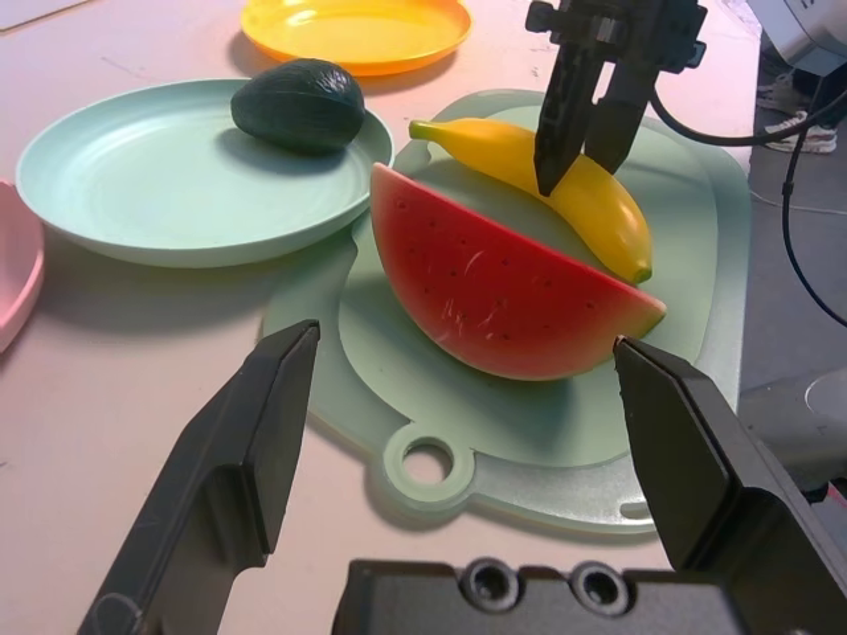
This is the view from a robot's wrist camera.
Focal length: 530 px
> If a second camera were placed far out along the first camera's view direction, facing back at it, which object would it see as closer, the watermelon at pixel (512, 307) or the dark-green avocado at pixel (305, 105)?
the dark-green avocado
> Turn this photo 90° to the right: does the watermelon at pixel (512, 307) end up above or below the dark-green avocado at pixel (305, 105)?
below
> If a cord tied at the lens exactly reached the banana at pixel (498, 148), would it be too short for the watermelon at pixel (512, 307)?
no
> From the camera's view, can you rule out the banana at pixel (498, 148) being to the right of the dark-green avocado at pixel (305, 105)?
no
